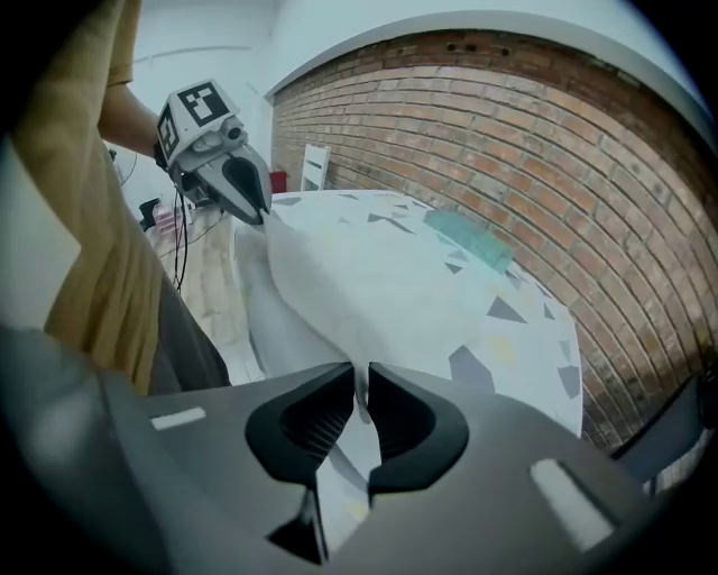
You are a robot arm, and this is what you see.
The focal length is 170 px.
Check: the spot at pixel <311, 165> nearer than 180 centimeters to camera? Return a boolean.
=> True
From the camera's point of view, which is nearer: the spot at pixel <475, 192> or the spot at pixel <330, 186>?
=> The spot at pixel <475, 192>.
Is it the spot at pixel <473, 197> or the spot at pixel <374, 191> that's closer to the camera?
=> The spot at pixel <473, 197>.
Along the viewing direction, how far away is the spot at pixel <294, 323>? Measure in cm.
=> Roughly 15.4 centimeters.
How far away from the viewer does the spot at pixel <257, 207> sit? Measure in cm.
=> Roughly 18.7 centimeters.
